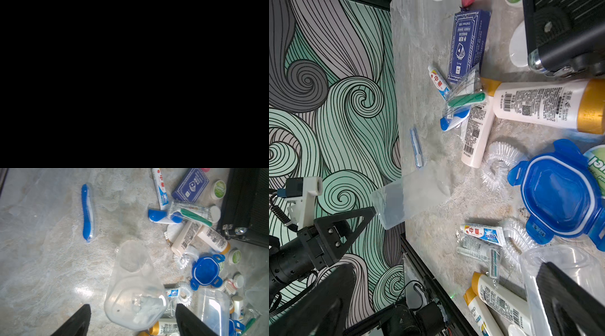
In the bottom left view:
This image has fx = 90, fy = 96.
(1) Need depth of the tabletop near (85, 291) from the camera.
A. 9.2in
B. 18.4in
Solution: A. 9.2in
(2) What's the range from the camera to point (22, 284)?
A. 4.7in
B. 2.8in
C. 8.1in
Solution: C. 8.1in
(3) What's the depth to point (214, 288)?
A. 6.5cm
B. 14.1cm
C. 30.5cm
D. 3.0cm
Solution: C. 30.5cm
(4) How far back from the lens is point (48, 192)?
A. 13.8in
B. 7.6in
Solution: B. 7.6in
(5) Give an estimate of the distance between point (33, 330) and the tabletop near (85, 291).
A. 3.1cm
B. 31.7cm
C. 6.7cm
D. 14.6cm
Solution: D. 14.6cm
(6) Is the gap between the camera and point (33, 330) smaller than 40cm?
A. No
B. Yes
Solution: B. Yes
